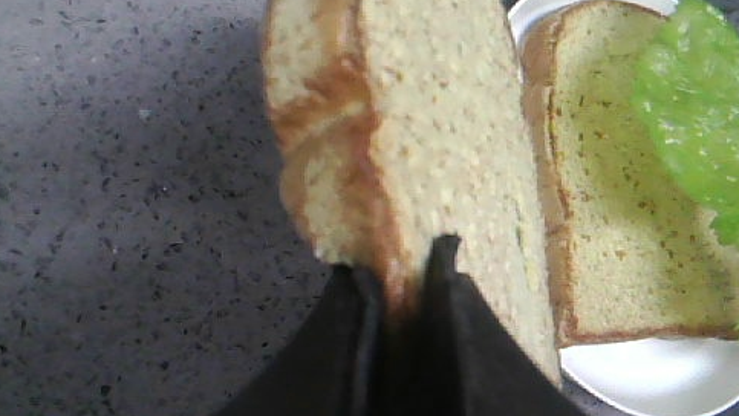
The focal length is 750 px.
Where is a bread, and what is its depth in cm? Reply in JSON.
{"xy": [641, 268], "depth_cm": 28.9}
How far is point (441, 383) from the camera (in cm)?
9.6
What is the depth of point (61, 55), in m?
0.22
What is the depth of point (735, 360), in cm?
31.7
